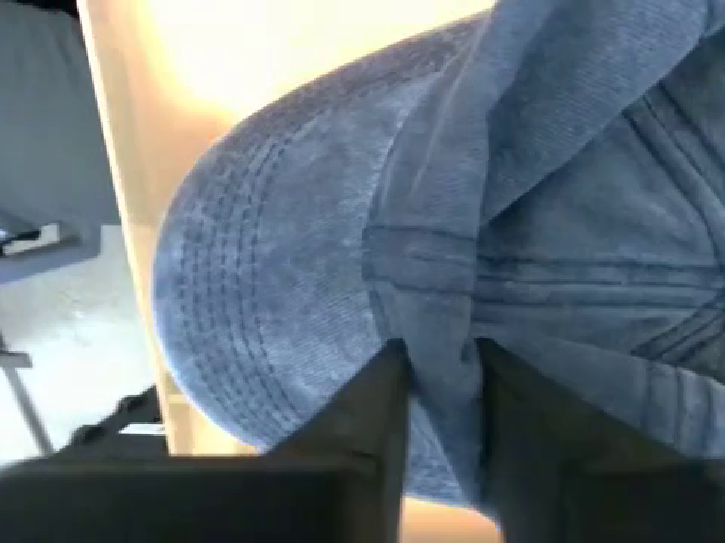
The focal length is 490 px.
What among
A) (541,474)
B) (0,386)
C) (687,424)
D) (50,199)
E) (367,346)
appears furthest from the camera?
(0,386)

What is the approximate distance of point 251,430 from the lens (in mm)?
130

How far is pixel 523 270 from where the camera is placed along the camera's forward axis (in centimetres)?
9.9

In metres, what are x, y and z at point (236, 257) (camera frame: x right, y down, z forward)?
(-0.030, -0.003, 0.119)

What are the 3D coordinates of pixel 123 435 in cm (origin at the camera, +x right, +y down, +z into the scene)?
(-18.9, 13.0, 39.4)

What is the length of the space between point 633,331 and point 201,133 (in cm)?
17.5

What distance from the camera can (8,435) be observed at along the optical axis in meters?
1.514

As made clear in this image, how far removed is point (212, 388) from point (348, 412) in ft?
0.233

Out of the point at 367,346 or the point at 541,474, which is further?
the point at 367,346

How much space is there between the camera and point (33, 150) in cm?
48.0

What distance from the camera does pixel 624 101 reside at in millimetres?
85

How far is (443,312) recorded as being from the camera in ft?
0.284

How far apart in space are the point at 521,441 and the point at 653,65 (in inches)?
2.68

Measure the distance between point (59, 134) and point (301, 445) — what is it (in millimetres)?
515

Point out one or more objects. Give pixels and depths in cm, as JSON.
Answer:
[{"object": "brim", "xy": [274, 272], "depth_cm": 11.5}]

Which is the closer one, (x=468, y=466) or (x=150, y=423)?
(x=468, y=466)

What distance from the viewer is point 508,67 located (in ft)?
0.266

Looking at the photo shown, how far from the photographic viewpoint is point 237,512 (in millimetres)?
36
